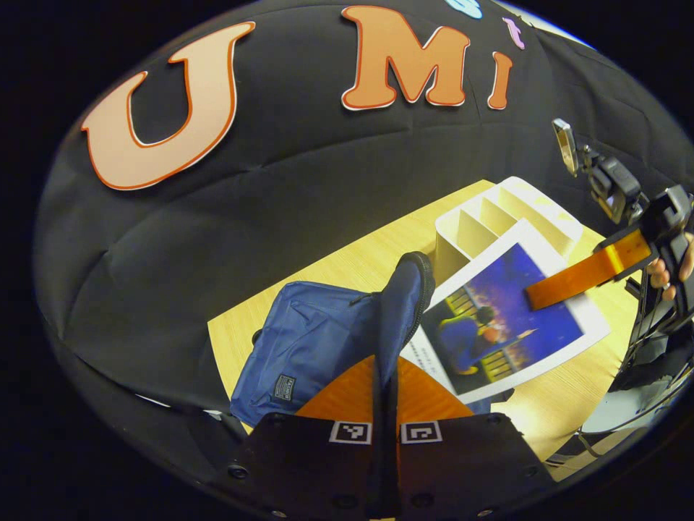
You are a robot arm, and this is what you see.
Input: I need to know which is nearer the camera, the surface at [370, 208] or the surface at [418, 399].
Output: The surface at [418, 399].
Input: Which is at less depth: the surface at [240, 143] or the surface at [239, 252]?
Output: The surface at [240, 143].
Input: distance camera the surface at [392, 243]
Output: 24.6in.
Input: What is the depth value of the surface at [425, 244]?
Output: 23.7in.
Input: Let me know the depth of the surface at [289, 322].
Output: 14.6in.
